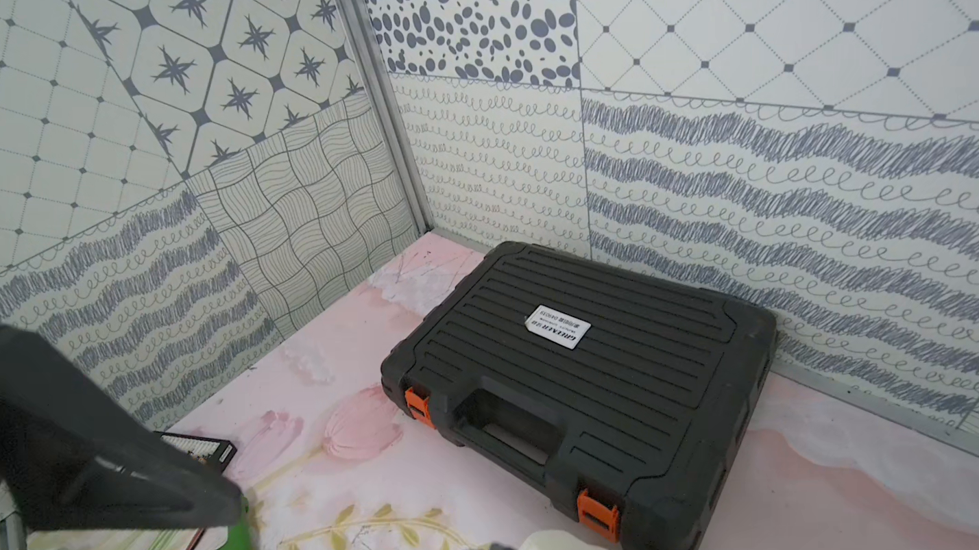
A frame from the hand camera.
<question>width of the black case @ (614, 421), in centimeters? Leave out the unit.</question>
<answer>36.0</answer>
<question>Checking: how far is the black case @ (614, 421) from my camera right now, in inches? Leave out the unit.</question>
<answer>16.9</answer>
